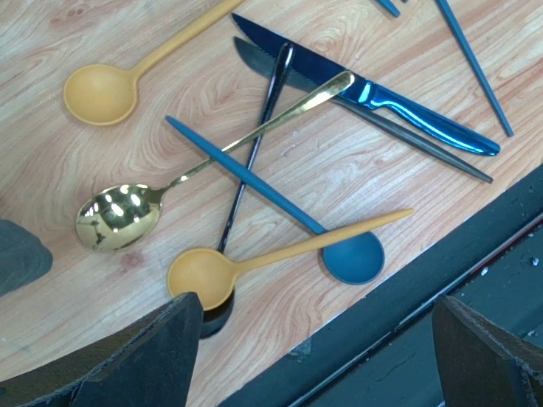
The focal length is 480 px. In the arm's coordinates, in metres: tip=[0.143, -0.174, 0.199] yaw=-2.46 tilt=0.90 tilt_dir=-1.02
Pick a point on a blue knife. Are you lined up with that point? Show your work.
Blue knife: pixel (313, 65)
Going straight down, the gripper lands at: (271, 275)
Offset right in the image: about 0.026 m
Offset up in the image: about 0.148 m
Image right, in the arm's axes = (cos(yaw), sin(yaw)) = (cos(-2.46), sin(-2.46)) = (-0.777, -0.630)
Image up, in the arm's axes = (-sin(yaw), cos(yaw)) = (0.630, -0.777)
Move = offset right * image right + offset up * image up = 0.026 * (-0.777, -0.630) + 0.148 * (0.630, -0.777) = (0.073, -0.131) m
Target = tip + move = (0.143, -0.174) + (0.073, -0.131) = (0.216, -0.305) m
Distance to move = sqrt(0.073^2 + (-0.131)^2) = 0.150 m
Lined up (within 0.02 m)? 0.150 >= 0.02, so no
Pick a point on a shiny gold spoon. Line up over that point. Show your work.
Shiny gold spoon: pixel (120, 214)
Going straight down, the gripper lands at: (271, 275)
Offset right in the image: about -0.096 m
Offset up in the image: about 0.038 m
Image right, in the arm's axes = (cos(yaw), sin(yaw)) = (cos(-2.46), sin(-2.46)) = (-0.777, -0.630)
Image up, in the arm's axes = (-sin(yaw), cos(yaw)) = (0.630, -0.777)
Move = offset right * image right + offset up * image up = -0.096 * (-0.777, -0.630) + 0.038 * (0.630, -0.777) = (0.099, 0.031) m
Target = tip + move = (0.143, -0.174) + (0.099, 0.031) = (0.242, -0.143) m
Distance to move = sqrt(0.099^2 + 0.031^2) = 0.104 m
Lined up to begin with (within 0.02 m)? 0.104 >= 0.02, so no
